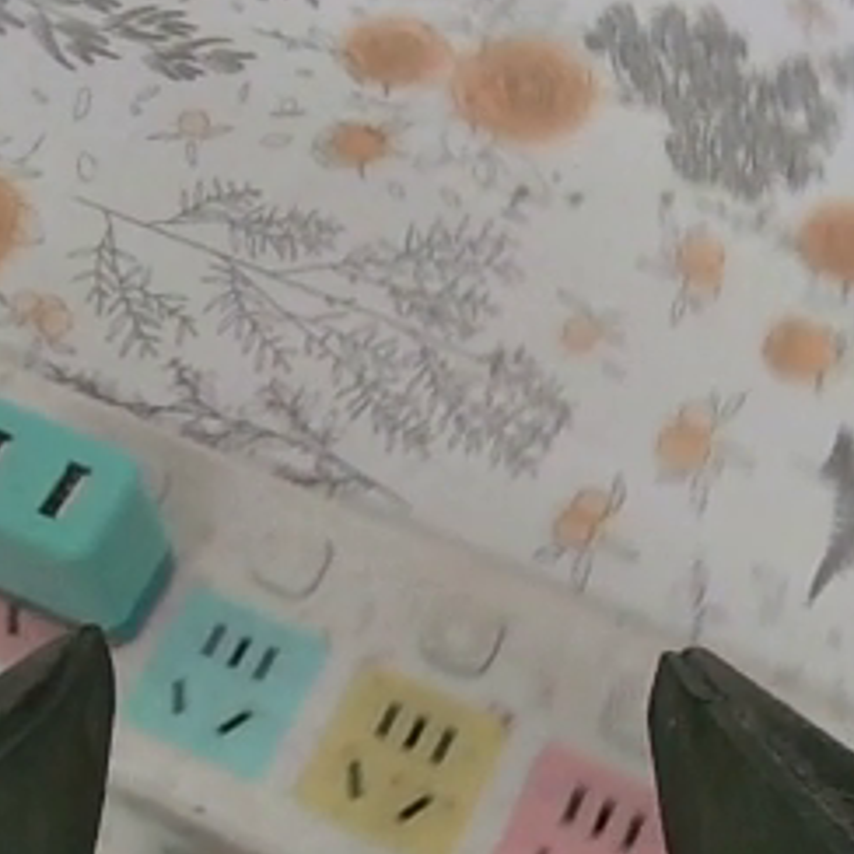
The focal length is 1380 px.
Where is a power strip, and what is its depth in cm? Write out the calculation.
Pixel: (432, 768)
Opposite edges: (210, 844), (369, 513)
Size in the image = √((369 - 210)² + (844 - 513)²) = 367 px
Actual size ≈ 8.0 cm
Depth = focal length · actual size / size in the image = 1380 · 8.0 / 367 = 30.1 cm
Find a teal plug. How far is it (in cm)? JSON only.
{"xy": [43, 505], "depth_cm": 26.2}
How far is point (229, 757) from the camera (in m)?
0.28
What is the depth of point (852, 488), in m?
0.34
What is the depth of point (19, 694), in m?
0.12
